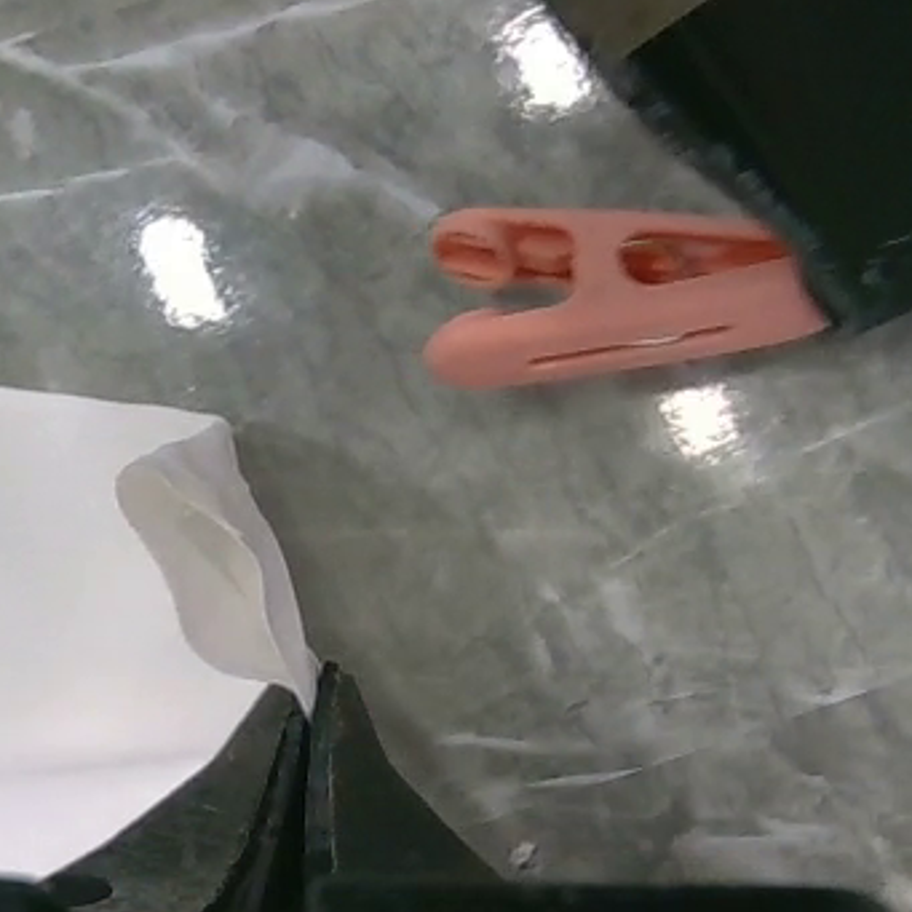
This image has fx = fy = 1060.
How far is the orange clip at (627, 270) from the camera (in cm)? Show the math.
True span ~ 2.2 cm
Opposite edges: (627, 212), (627, 370)
Span in the image = 370 - 212 = 158 px
Depth = focal length * true span / span in the image = 1060 * 2.2 / 158 = 14.8 cm
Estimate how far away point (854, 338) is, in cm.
15.7
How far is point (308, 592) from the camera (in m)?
0.181
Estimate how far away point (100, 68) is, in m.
0.191
